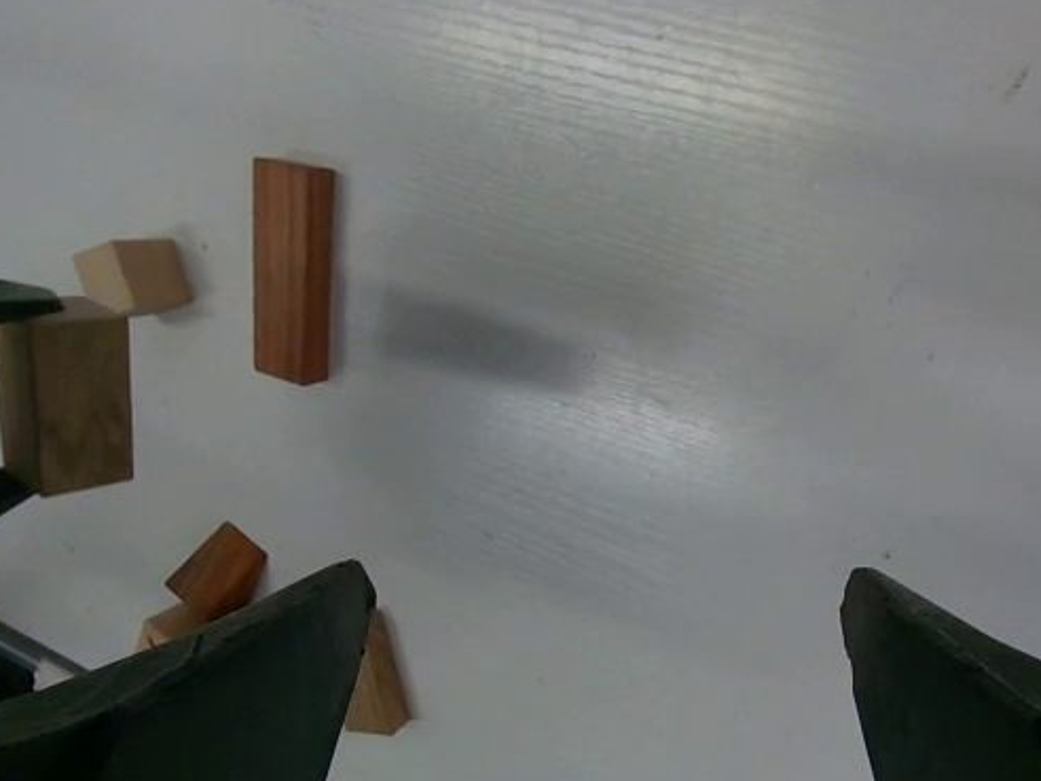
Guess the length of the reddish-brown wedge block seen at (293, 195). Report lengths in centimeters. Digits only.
8.8

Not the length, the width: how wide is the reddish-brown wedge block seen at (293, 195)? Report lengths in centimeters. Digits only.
3.2

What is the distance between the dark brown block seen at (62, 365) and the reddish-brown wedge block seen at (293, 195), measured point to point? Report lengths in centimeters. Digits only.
11.2

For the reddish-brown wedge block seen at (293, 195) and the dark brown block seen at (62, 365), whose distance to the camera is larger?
reddish-brown wedge block

